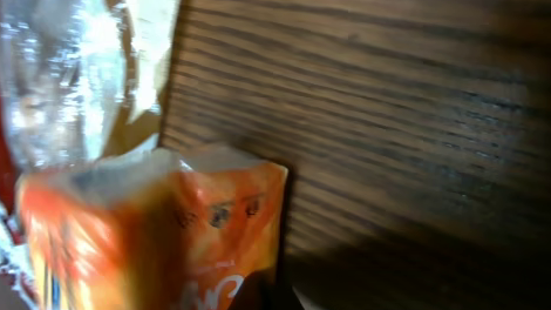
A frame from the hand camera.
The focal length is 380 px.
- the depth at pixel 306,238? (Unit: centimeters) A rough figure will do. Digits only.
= 10
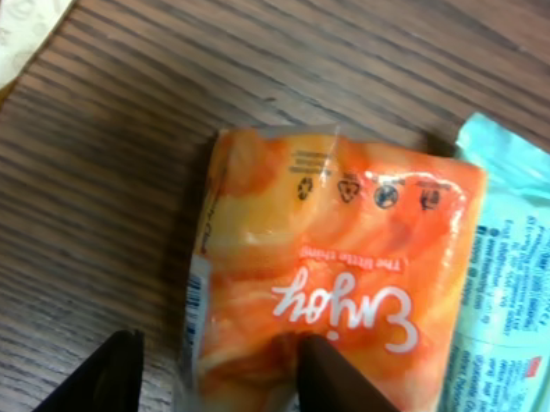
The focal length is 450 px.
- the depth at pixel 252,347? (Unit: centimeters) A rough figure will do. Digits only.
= 9
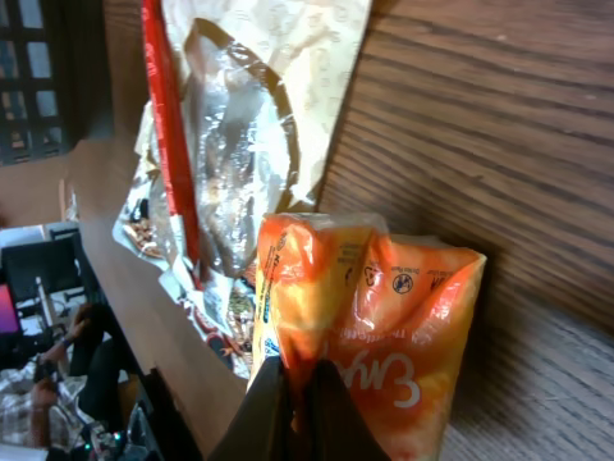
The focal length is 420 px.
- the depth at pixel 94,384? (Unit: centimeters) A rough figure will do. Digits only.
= 180
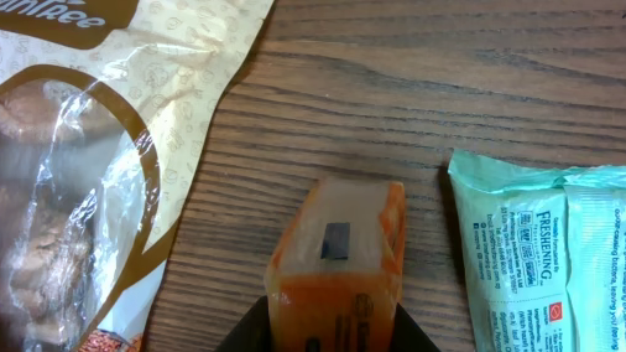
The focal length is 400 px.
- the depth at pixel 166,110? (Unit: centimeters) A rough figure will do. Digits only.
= 15
